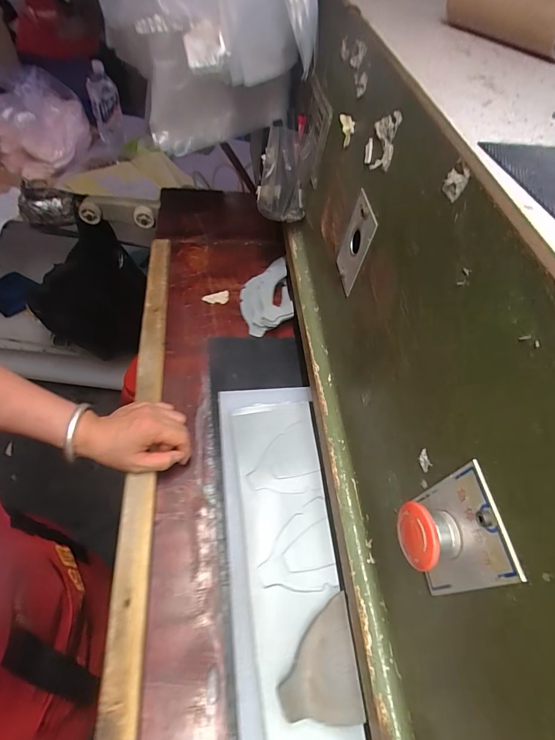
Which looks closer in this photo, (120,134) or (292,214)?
(292,214)

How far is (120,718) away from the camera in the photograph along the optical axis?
1.017 feet

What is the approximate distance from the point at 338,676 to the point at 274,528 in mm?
137

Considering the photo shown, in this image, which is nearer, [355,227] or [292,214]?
[355,227]

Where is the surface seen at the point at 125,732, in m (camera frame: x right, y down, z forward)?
(-0.125, 0.299, 0.306)

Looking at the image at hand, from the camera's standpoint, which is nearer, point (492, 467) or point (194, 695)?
point (492, 467)

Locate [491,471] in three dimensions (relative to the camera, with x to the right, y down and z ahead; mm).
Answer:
(115, 55, 199)

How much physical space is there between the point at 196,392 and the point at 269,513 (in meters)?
0.198

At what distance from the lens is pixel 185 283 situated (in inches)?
25.45

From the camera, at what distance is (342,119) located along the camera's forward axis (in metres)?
0.384

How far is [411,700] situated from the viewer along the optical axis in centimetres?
27.9

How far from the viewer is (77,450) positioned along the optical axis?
40.8 cm

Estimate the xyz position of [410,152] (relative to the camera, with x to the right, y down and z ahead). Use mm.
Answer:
(105, -172, 292)

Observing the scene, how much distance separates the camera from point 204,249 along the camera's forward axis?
70.1cm

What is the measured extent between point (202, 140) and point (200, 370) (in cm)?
35.4

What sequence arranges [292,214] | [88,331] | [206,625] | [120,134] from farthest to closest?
[120,134] → [88,331] → [292,214] → [206,625]

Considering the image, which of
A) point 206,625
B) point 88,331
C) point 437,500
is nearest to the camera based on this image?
point 437,500

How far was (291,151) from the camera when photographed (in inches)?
20.91

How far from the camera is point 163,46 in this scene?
0.436 meters

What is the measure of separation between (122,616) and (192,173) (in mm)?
1095

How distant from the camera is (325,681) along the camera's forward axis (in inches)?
12.40

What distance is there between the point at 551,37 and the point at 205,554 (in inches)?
25.63

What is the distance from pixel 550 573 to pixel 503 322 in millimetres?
118
